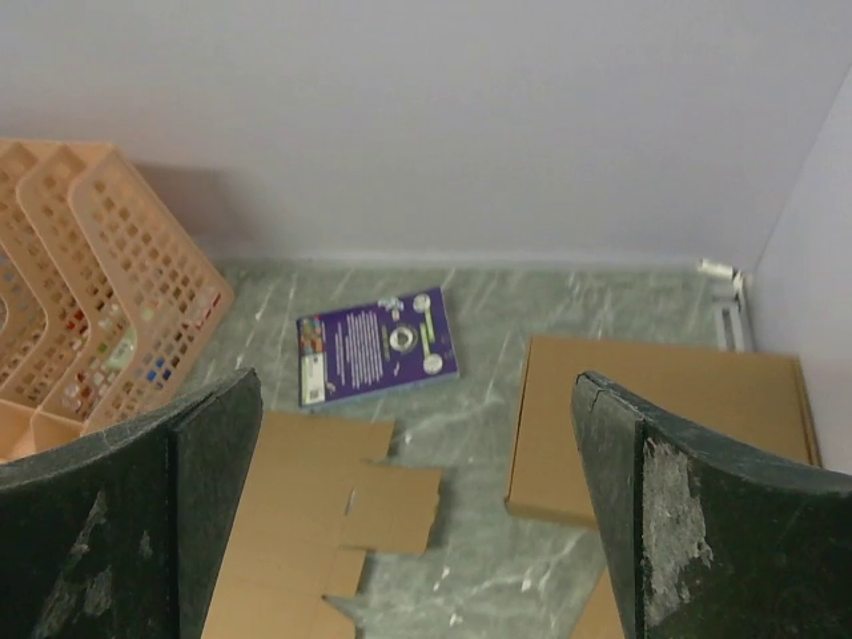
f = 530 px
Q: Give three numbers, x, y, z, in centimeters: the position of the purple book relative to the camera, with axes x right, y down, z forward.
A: (-5.5, 3.4, 65.4)
